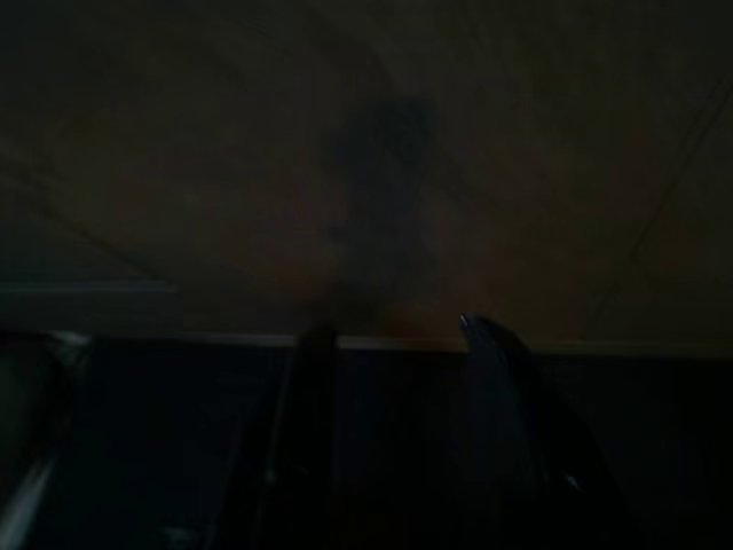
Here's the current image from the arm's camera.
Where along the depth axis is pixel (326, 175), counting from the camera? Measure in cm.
approximately 31.9cm
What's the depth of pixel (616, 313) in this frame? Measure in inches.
approximately 20.1in
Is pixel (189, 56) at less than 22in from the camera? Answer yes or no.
yes
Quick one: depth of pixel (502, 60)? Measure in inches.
approximately 8.7in
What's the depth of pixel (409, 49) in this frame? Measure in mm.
approximately 220mm
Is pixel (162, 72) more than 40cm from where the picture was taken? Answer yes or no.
no
